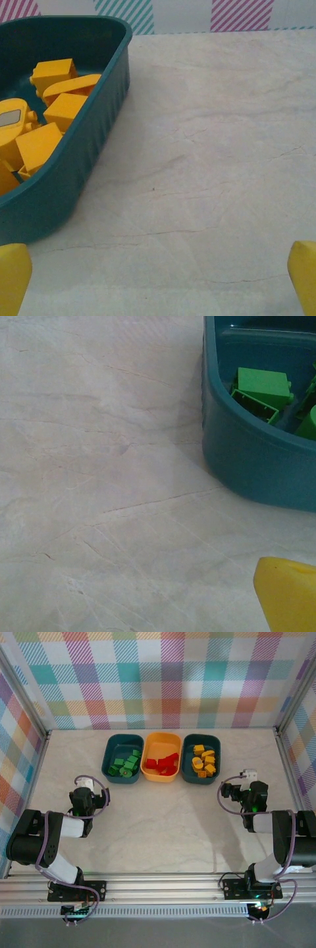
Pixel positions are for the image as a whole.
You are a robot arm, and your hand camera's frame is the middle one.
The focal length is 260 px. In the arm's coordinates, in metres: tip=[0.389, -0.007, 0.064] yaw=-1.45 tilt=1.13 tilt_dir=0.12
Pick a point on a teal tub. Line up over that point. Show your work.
Teal tub: at (259, 466)
Going straight down, the gripper lands at: (123, 602)
Gap right in the image ≈ 0.067 m
Gap up in the image ≈ 0.050 m
Image right, in the arm's axes = (cos(yaw), sin(yaw)) = (cos(-1.45), sin(-1.45)) = (0.121, -0.993)
Image up, in the arm's axes = (-sin(yaw), cos(yaw)) = (0.993, 0.121)
Move = gap right × image right + gap up × image up = 0.067 × (0.121, -0.993) + 0.050 × (0.993, 0.121) = (0.058, -0.060) m
Target = tip + move = (0.389, -0.007) + (0.058, -0.060) = (0.447, -0.067) m
Distance to move = √(0.058² + (-0.060)²) = 0.083 m
Lined up before moving (within 0.02 m)? 0.083 ≥ 0.02, so no
